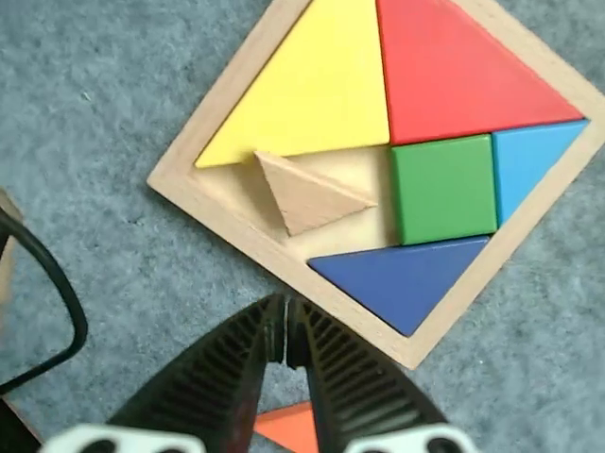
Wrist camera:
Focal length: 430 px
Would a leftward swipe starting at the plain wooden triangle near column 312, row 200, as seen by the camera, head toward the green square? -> no
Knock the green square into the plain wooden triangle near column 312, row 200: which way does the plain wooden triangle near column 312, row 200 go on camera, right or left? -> left
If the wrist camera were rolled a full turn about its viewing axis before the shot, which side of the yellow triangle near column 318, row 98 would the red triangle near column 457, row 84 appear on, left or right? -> right
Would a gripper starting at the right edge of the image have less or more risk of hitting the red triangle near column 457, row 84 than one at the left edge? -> more
